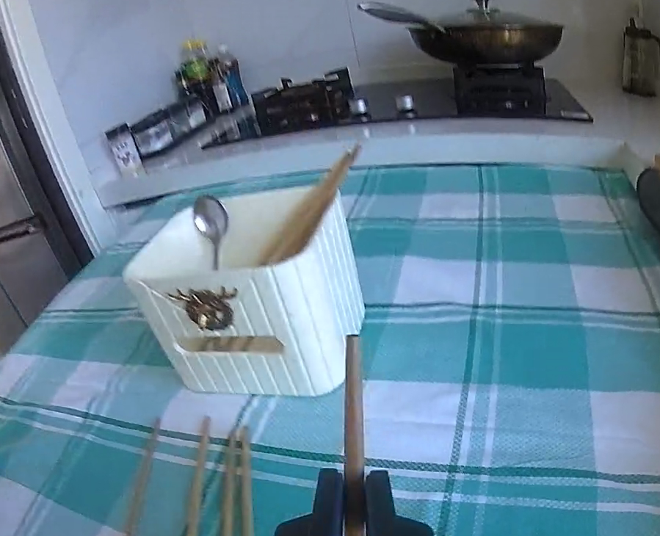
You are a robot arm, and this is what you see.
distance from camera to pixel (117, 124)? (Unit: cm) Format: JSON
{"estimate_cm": 97.9}
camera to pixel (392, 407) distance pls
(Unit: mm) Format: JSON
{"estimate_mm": 324}
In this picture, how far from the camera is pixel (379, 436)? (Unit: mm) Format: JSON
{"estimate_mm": 304}
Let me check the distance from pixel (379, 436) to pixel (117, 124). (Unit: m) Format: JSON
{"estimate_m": 0.996}
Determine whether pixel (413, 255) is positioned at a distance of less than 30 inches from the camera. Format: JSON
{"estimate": true}
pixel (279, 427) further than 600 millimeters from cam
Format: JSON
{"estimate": false}
